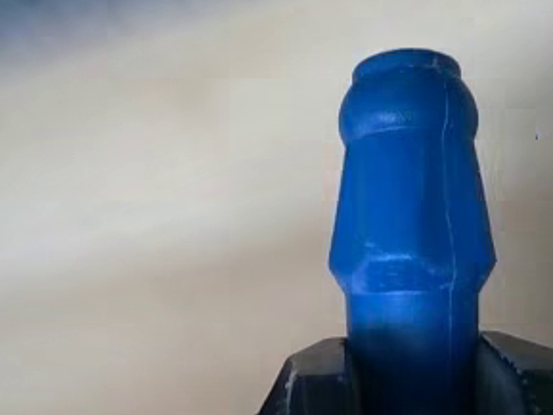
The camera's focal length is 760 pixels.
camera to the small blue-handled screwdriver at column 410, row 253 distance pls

9.2 cm

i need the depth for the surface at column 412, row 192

9.6 cm

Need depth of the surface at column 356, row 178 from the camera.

10.1 cm

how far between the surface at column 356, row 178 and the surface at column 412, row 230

1.2 cm

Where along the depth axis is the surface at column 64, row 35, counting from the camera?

33.8 cm

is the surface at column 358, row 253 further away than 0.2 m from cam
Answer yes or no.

no

